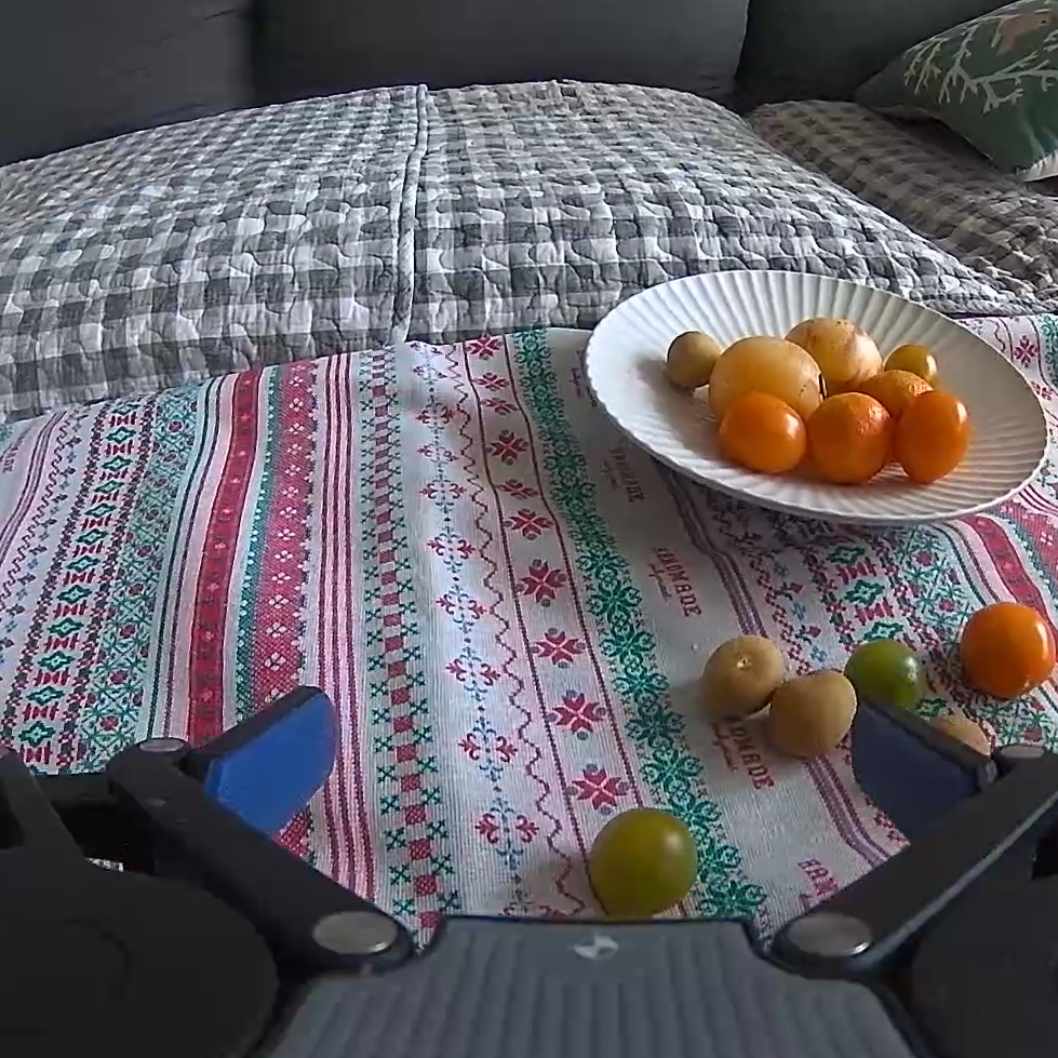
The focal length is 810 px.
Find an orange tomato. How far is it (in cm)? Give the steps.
Pixel: (759, 430)
Edges: (724, 415), (805, 452)
Size in the image = √((805 − 724)² + (452 − 415)²) = 89 px
Actual size ≈ 3.5 cm
Distance = focal length × actual size / size in the image = 810 × 3.5 / 89 = 31.9 cm
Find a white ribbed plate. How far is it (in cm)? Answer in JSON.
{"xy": [723, 303], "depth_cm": 41.0}
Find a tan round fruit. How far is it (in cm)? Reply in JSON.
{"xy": [813, 712], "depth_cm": 23.1}
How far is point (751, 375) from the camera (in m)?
0.327
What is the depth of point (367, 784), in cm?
22.1
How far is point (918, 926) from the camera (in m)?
0.061
